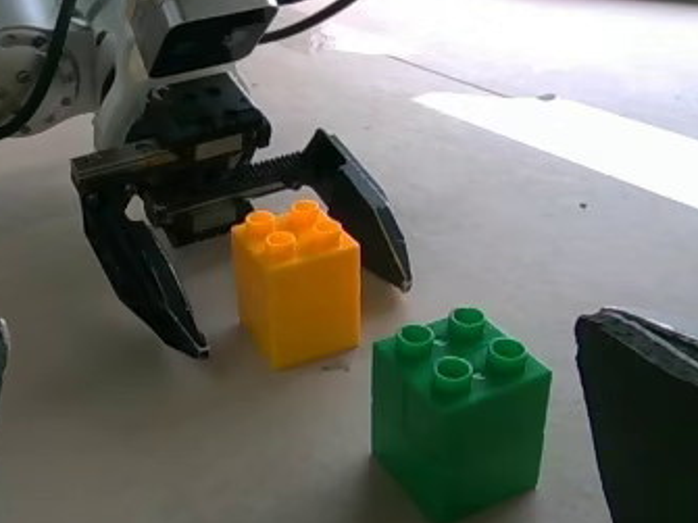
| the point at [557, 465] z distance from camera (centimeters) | 22.1 |
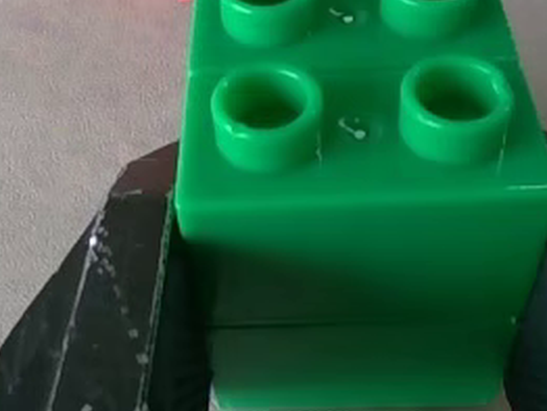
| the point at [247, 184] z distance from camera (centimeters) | 7.1 |
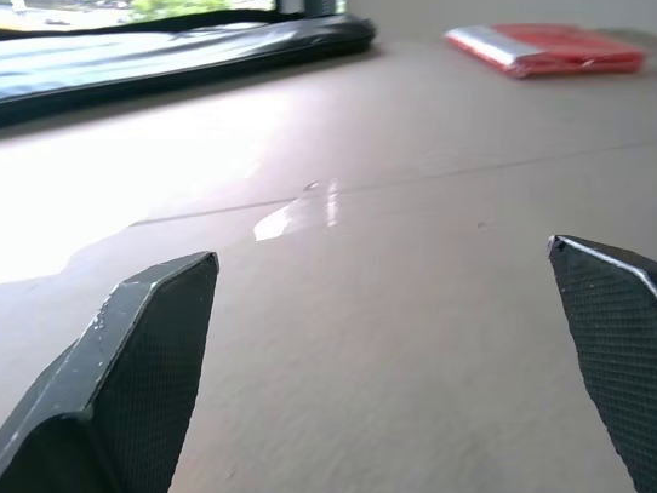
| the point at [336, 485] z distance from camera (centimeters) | 14.9 |
